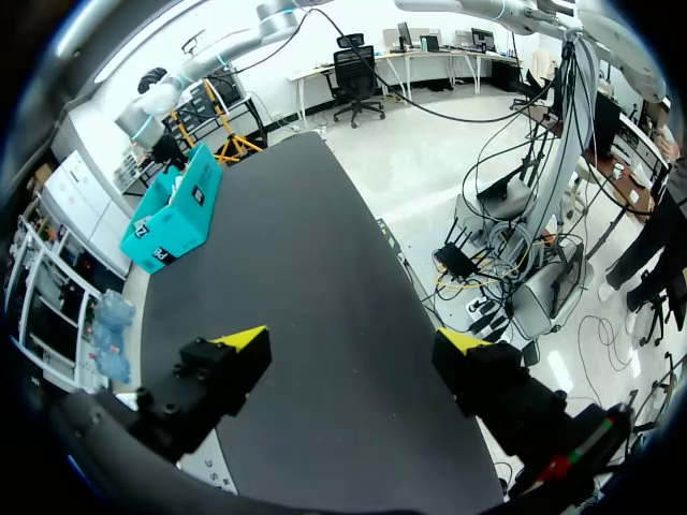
(1) I want to know how far the point at (458, 155) is from the camera. Report lengths in m. Tell me briefly.
Solution: Somewhere near 1.72 meters.
(2) Please tell me the depth of the point at (458, 215) as seen from the camera. Report lengths in m. Answer in a sentence.
Solution: It's 1.02 meters away.
(3) Is the point at (295, 84) less than 1 meter away from where the picture was taken? Write 1 for yes and 0 for no.
Solution: 0
(4) Work out how far the point at (433, 210) is from the camera's viewpoint. Report lengths in m. Answer in a sentence.
Solution: Its depth is about 1.41 meters.
(5) Compute the depth of the point at (424, 105) in camera coordinates. Report lengths in m. Answer in a sentence.
Solution: I'd estimate 2.43 meters.
(6) Checking: how far is the point at (295, 84) from the point at (458, 215) (m)? Tell me briefly.
Solution: approx 2.89 meters
(7) Estimate, in the real 3D scene, the distance from the point at (433, 210) to the point at (424, 105). Report lengths in m. Tell me briefly.
Solution: Estimated: 2.02 meters.
(8) What's the camera depth reading for the point at (248, 96) (m)? Tell me briefly.
Solution: Estimated at 2.10 meters.
